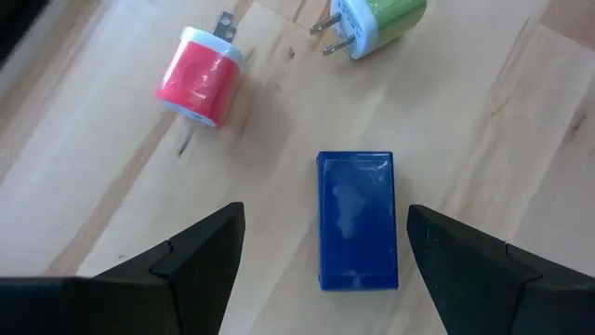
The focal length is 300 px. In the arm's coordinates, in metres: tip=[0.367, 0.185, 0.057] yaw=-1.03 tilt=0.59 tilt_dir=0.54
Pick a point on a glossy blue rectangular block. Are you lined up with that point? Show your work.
Glossy blue rectangular block: pixel (358, 221)
Where the gripper would land: (323, 225)
Gap right in the image ≈ 0.015 m
Gap up in the image ≈ 0.002 m
Image right, in the arm's axes = (cos(yaw), sin(yaw)) = (cos(-1.03), sin(-1.03)) = (0.515, -0.857)
Image up, in the arm's axes = (-sin(yaw), cos(yaw)) = (0.857, 0.515)
Move = gap right × image right + gap up × image up = 0.015 × (0.515, -0.857) + 0.002 × (0.857, 0.515) = (0.009, -0.012) m
Target = tip + move = (0.367, 0.185) + (0.009, -0.012) = (0.376, 0.173) m
Distance to move = √(0.009² + (-0.012)²) = 0.015 m
Lined up (within 0.02 m)? 0.015 < 0.02, so yes
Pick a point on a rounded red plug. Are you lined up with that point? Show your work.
Rounded red plug: pixel (198, 75)
Where the gripper would land: (323, 225)
Gap right in the image ≈ -0.053 m
Gap up in the image ≈ 0.060 m
Image right, in the arm's axes = (cos(yaw), sin(yaw)) = (cos(-1.03), sin(-1.03)) = (0.515, -0.857)
Image up, in the arm's axes = (-sin(yaw), cos(yaw)) = (0.857, 0.515)
Move = gap right × image right + gap up × image up = -0.053 × (0.515, -0.857) + 0.060 × (0.857, 0.515) = (0.024, 0.076) m
Target = tip + move = (0.367, 0.185) + (0.024, 0.076) = (0.391, 0.261) m
Distance to move = √(0.024² + 0.076²) = 0.080 m
Lined up (within 0.02 m)? 0.080 ≥ 0.02, so no
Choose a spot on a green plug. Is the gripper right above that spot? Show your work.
Green plug: pixel (389, 19)
Where the gripper would land: (323, 225)
Gap right in the image ≈ 0.030 m
Gap up in the image ≈ 0.089 m
Image right, in the arm's axes = (cos(yaw), sin(yaw)) = (cos(-1.03), sin(-1.03)) = (0.515, -0.857)
Image up, in the arm's axes = (-sin(yaw), cos(yaw)) = (0.857, 0.515)
Move = gap right × image right + gap up × image up = 0.030 × (0.515, -0.857) + 0.089 × (0.857, 0.515) = (0.092, 0.020) m
Target = tip + move = (0.367, 0.185) + (0.092, 0.020) = (0.459, 0.205) m
Distance to move = √(0.092² + 0.020²) = 0.094 m
Lined up (within 0.02 m)? 0.094 ≥ 0.02, so no
